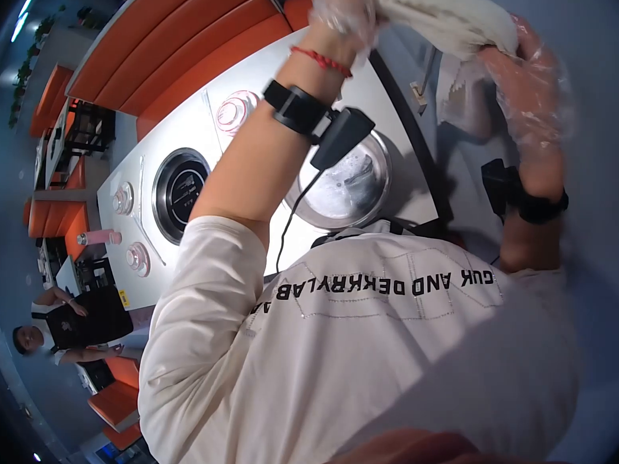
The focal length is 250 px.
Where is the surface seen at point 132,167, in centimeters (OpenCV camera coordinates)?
(-87.6, -29.7, 94.1)

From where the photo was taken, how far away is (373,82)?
605 mm

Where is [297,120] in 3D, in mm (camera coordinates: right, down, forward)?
(-12, -98, 201)

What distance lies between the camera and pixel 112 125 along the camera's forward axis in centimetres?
221.5

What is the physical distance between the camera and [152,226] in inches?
36.32

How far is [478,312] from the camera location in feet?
0.507

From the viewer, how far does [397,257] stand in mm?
218

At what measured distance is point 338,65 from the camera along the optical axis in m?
0.180

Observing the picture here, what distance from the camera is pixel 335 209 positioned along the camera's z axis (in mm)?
647

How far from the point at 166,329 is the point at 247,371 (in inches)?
2.84

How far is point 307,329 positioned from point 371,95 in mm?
666

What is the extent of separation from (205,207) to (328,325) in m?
0.166

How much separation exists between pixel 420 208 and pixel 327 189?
257 mm

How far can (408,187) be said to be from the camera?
0.607 metres

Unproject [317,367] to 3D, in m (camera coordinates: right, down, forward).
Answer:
(0.004, 0.088, 0.141)

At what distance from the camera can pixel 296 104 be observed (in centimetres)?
19.4

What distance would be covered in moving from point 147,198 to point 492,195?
3.837ft
